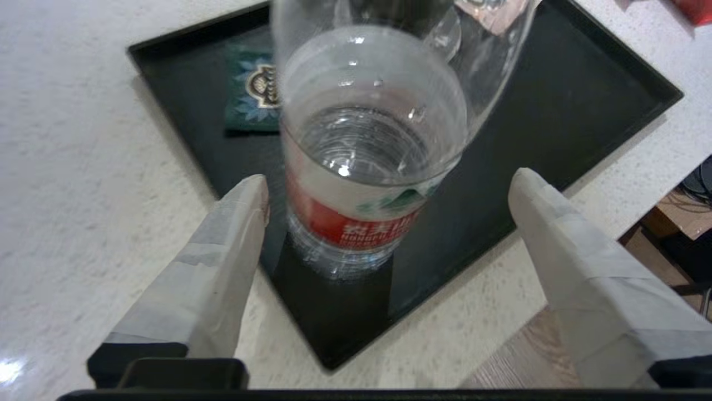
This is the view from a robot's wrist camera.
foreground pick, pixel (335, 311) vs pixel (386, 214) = Pixel (386, 214)
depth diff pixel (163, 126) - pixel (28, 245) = 48 mm
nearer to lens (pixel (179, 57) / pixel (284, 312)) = Pixel (284, 312)
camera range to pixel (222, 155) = 259 mm
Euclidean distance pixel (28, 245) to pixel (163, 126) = 114 mm
